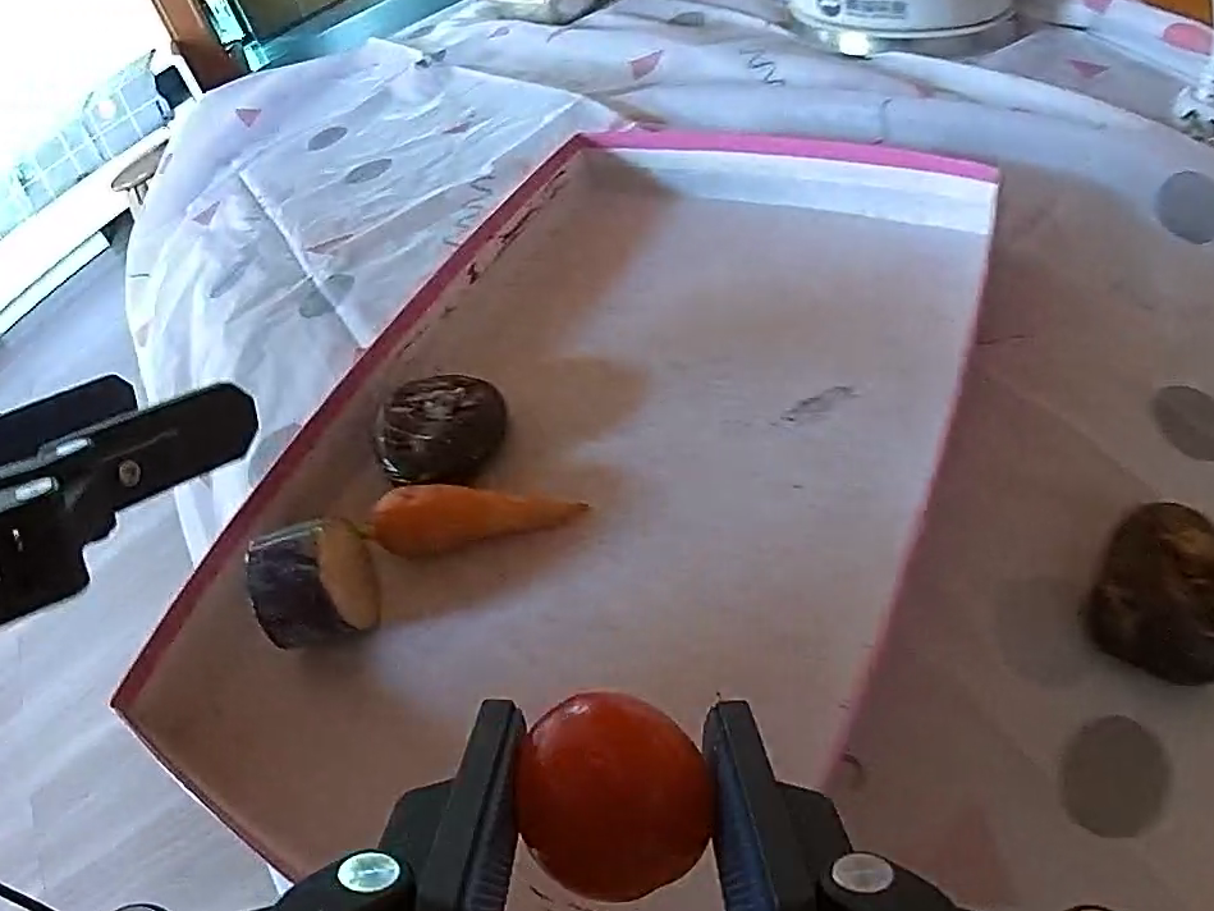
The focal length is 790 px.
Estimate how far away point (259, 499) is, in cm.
23.2
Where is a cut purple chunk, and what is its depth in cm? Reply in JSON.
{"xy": [314, 581], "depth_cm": 19.8}
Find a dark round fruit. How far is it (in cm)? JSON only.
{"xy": [441, 425], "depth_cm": 23.3}
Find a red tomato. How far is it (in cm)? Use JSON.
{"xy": [615, 796], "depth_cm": 10.0}
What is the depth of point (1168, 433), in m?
0.195
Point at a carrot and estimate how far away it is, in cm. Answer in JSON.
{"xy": [476, 518], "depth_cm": 22.3}
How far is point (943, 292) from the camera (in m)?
0.246
